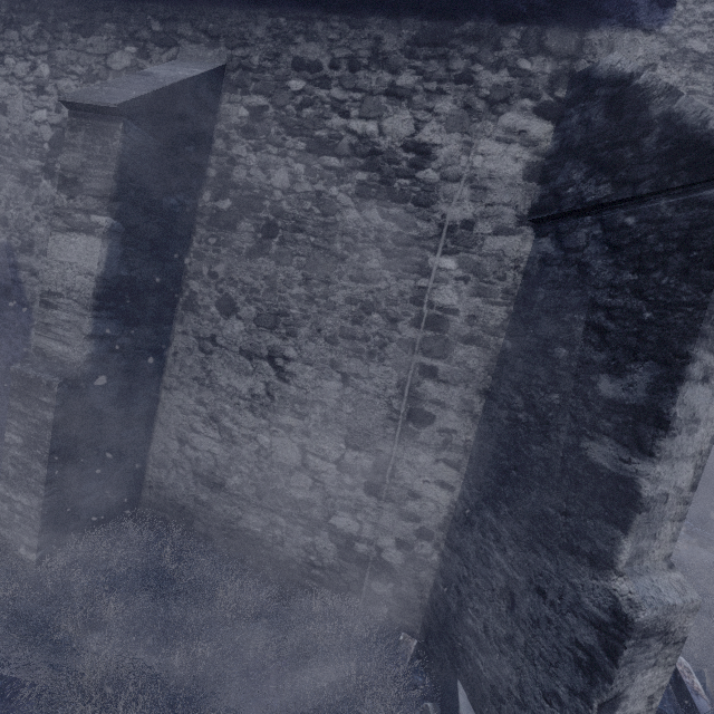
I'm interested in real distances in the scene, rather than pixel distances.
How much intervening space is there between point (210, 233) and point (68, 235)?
1.34 metres

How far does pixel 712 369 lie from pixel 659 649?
1.79 meters

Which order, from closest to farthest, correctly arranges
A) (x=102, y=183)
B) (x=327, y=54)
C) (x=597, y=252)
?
(x=597, y=252) → (x=102, y=183) → (x=327, y=54)

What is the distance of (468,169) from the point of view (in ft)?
11.5

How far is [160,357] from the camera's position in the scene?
172 inches

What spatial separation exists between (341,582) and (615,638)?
8.82ft

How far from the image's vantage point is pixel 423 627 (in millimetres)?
3809

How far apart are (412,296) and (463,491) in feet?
6.77

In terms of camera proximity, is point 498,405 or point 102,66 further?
point 102,66

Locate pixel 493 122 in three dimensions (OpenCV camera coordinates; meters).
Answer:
(1.32, -2.26, 3.44)

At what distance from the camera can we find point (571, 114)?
3145 mm

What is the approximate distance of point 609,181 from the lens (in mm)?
2693

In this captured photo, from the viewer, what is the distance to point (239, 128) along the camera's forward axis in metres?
4.08

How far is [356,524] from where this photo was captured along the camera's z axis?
3971 mm

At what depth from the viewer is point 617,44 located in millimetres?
3170

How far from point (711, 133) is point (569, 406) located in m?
1.88

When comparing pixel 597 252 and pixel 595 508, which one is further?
pixel 597 252

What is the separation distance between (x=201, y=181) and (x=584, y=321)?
168 inches

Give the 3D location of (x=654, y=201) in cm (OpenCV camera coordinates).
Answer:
(201, -105, 241)

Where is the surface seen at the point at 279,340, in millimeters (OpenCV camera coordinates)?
(-887, -185, 4086)

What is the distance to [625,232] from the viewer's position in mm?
2545

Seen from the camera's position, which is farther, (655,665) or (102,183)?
(102,183)

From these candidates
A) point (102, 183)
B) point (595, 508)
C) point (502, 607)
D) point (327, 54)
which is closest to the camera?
point (595, 508)
